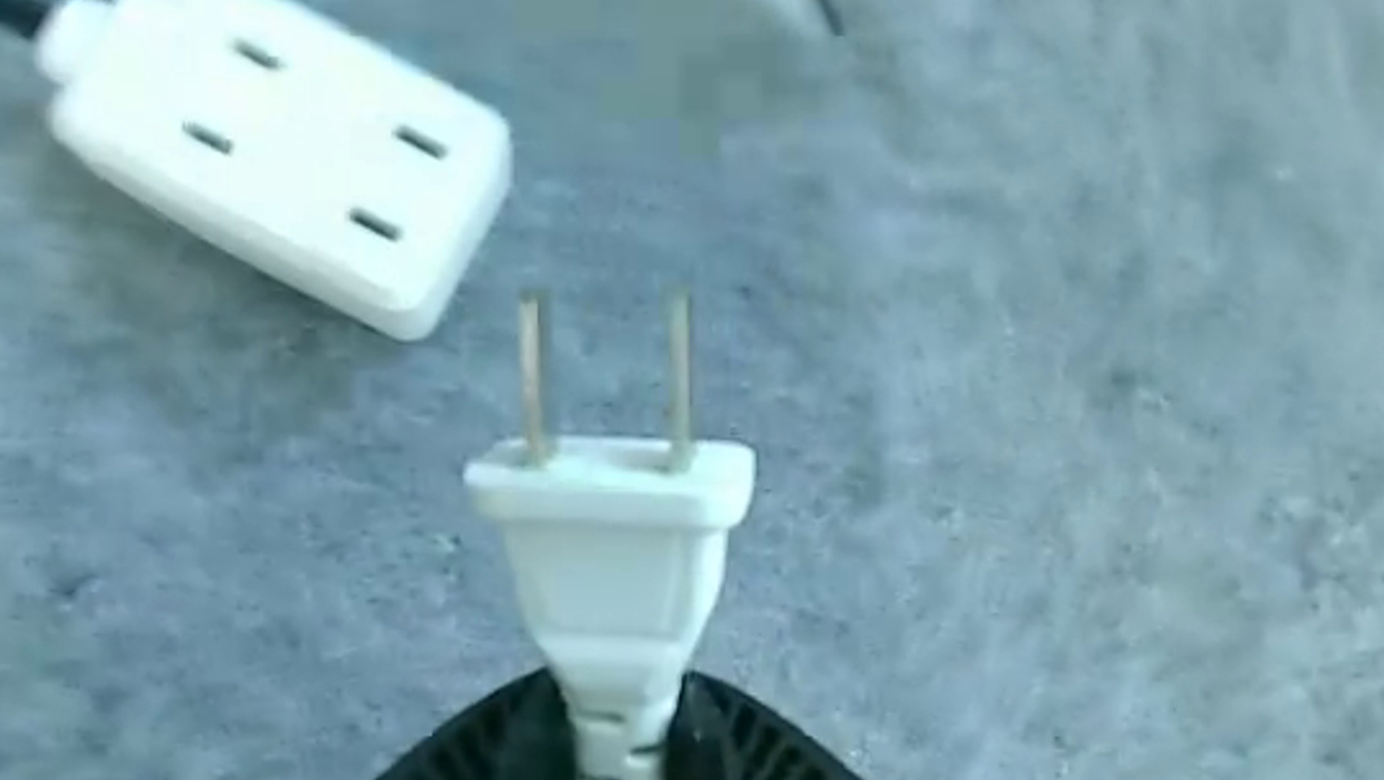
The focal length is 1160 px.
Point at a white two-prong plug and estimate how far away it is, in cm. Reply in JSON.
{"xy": [608, 529], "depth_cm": 11.0}
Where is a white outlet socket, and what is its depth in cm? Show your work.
Pixel: (281, 130)
Endpoints: (55, 15), (476, 243)
Span in pixels = sqrt((476 - 55)**2 + (243 - 15)**2) = 479 px
True span ~ 5.7 cm
Depth = focal length * true span / span in pixels = 1160 * 5.7 / 479 = 13.8 cm
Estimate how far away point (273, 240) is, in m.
0.139
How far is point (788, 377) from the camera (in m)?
0.167
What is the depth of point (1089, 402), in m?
0.173
